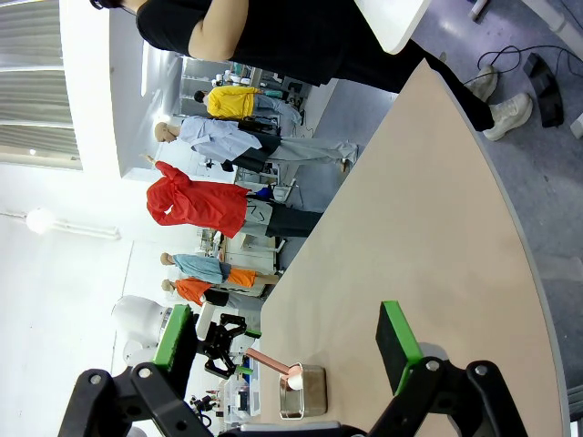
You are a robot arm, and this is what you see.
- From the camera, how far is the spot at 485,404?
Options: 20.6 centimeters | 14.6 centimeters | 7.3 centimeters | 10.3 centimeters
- 7.3 centimeters
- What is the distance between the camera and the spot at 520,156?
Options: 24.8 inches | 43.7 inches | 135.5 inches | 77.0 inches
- 43.7 inches
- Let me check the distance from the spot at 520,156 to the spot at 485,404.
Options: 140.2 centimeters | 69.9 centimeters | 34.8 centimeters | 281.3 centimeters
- 140.2 centimeters
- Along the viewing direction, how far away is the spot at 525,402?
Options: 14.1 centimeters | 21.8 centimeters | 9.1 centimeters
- 21.8 centimeters
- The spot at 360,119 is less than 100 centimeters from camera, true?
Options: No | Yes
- No
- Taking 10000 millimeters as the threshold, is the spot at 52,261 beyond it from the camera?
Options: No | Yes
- No
